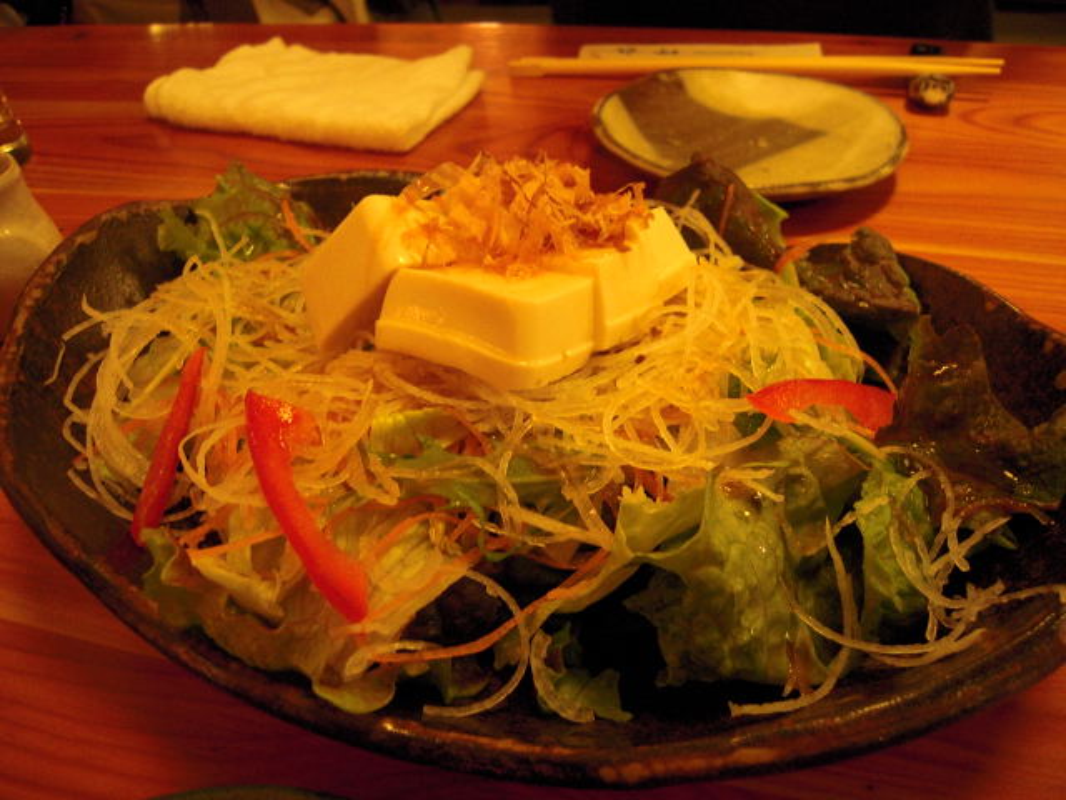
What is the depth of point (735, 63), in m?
0.428
